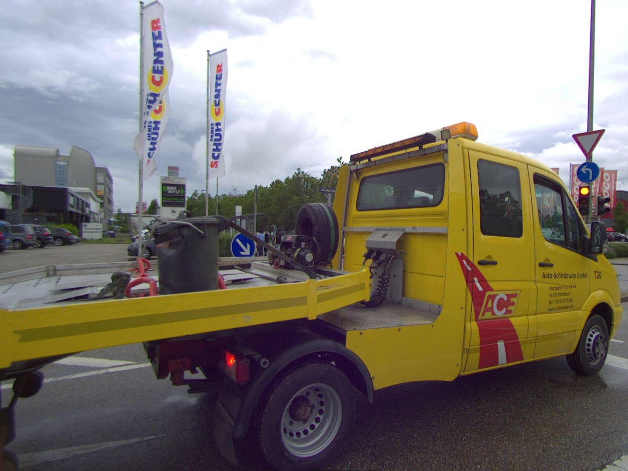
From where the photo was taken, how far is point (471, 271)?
3.13 m

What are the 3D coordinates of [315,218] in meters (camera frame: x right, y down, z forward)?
(0.02, -0.14, 3.41)

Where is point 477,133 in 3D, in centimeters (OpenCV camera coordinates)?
(140, -84, 322)

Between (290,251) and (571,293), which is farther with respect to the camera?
(571,293)

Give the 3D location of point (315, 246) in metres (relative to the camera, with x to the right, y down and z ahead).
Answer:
(0.01, 0.09, 3.37)

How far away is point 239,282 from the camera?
2.96 metres

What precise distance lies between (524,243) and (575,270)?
999 mm

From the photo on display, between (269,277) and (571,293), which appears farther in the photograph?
(571,293)

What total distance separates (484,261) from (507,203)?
2.31ft

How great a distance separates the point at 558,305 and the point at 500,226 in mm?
1236

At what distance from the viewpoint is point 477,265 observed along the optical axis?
3.13 meters

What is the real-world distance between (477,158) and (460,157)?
0.15 m

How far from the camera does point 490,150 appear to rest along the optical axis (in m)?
3.38

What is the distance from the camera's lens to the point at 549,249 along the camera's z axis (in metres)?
3.70

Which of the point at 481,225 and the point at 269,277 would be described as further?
the point at 481,225

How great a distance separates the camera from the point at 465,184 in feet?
10.3

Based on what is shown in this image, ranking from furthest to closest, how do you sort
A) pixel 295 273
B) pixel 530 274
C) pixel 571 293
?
1. pixel 571 293
2. pixel 530 274
3. pixel 295 273

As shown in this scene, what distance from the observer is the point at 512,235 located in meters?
3.45

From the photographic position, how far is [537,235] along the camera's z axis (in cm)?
360

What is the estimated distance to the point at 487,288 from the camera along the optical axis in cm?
322

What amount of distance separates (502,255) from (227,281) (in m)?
2.36

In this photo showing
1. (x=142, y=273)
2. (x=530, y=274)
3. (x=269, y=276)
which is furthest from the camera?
(x=530, y=274)

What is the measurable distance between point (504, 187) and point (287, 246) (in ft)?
6.62
